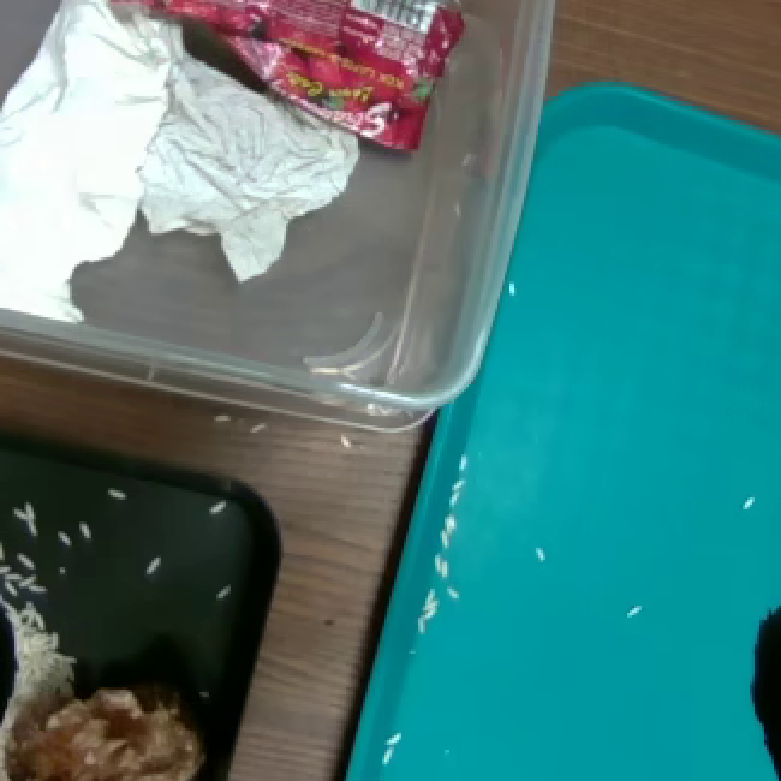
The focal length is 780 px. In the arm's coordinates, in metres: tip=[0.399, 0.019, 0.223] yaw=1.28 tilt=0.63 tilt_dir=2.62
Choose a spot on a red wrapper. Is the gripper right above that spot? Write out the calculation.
Red wrapper: pixel (344, 22)
Going straight down, the gripper lands at: (292, 524)
Offset right in the picture ≈ 0.014 m
Offset up in the picture ≈ 0.200 m
Picture right, in the arm's axes = (cos(yaw), sin(yaw)) = (cos(1.28), sin(1.28)) = (0.287, 0.958)
Picture up, in the arm's axes = (-sin(yaw), cos(yaw)) = (-0.958, 0.287)
Move = offset right × picture right + offset up × picture up = 0.014 × (0.287, 0.958) + 0.200 × (-0.958, 0.287) = (-0.188, 0.071) m
Target = tip + move = (0.399, 0.019) + (-0.188, 0.071) = (0.211, 0.090) m
Distance to move = √((-0.188)² + 0.071²) = 0.201 m
Lined up (within 0.02 m)? 0.201 ≥ 0.02, so no
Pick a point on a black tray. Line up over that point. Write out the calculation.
Black tray: pixel (147, 628)
Going straight down, the gripper lands at: (292, 524)
Offset right in the picture ≈ -0.055 m
Offset up in the picture ≈ -0.040 m
Picture right, in the arm's axes = (cos(yaw), sin(yaw)) = (cos(1.28), sin(1.28)) = (0.287, 0.958)
Picture up, in the arm's axes = (-sin(yaw), cos(yaw)) = (-0.958, 0.287)
Move = offset right × picture right + offset up × picture up = -0.055 × (0.287, 0.958) + (-0.040) × (-0.958, 0.287) = (0.023, -0.064) m
Target = tip + move = (0.399, 0.019) + (0.023, -0.064) = (0.422, -0.045) m
Distance to move = √(0.023² + (-0.064)²) = 0.068 m
Lined up before moving (within 0.02 m)? 0.068 ≥ 0.02, so no
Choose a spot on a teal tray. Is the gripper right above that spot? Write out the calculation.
Teal tray: pixel (777, 414)
Going straight down, the gripper lands at: (292, 524)
Offset right in the picture ≈ 0.218 m
Offset up in the picture ≈ 0.047 m
Picture right, in the arm's axes = (cos(yaw), sin(yaw)) = (cos(1.28), sin(1.28)) = (0.287, 0.958)
Picture up, in the arm's axes = (-sin(yaw), cos(yaw)) = (-0.958, 0.287)
Move = offset right × picture right + offset up × picture up = 0.218 × (0.287, 0.958) + 0.047 × (-0.958, 0.287) = (0.018, 0.222) m
Target = tip + move = (0.399, 0.019) + (0.018, 0.222) = (0.417, 0.241) m
Distance to move = √(0.018² + 0.222²) = 0.223 m
Lined up (within 0.02 m)? 0.223 ≥ 0.02, so no
